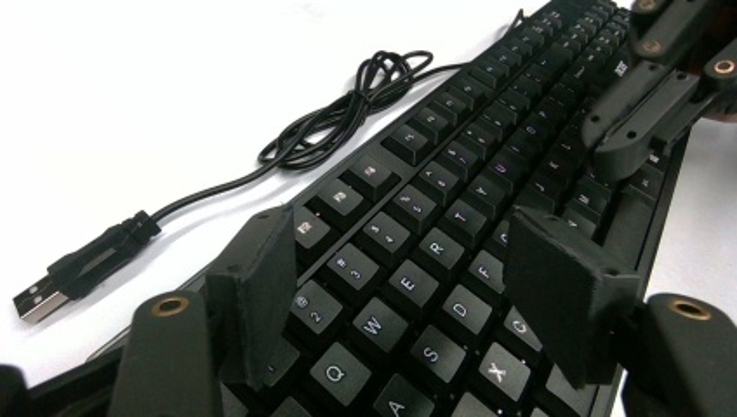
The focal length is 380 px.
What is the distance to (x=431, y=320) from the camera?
128 millimetres

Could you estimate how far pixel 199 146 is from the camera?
17.6 cm

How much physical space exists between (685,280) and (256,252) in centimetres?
19.9

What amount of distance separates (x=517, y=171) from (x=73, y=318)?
0.179 metres

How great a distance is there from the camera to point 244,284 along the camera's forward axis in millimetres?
65

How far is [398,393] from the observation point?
107 mm

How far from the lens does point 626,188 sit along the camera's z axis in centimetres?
18.1

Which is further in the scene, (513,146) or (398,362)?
(513,146)

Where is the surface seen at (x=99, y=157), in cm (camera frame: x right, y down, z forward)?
(-11.7, -2.2, 16.3)

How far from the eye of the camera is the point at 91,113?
0.581 feet

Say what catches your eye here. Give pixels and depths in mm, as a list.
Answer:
- USB plug [40, 301]: 118 mm

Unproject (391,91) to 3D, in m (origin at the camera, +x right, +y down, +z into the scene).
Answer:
(0.013, -0.067, 0.214)

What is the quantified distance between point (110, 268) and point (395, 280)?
98 millimetres

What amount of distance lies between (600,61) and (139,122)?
28.1 centimetres

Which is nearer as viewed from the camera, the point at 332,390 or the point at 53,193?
the point at 332,390

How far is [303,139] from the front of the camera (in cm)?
18.2

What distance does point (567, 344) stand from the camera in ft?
0.241
